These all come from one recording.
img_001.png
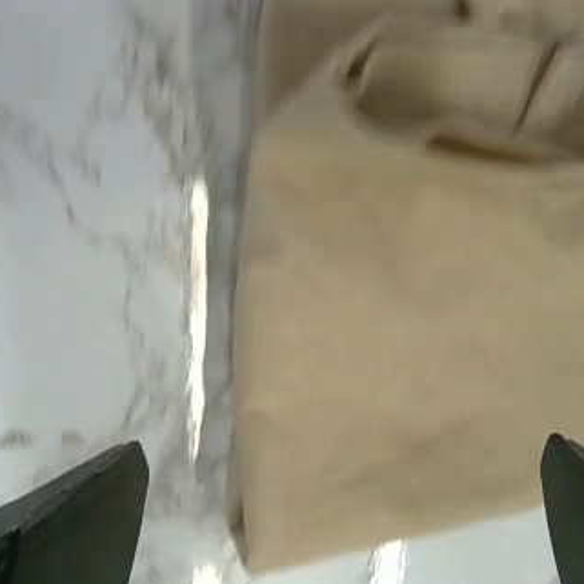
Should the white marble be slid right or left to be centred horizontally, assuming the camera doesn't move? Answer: right
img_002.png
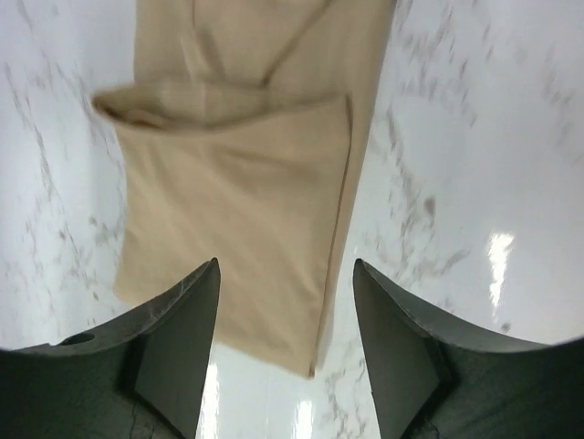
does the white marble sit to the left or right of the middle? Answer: right
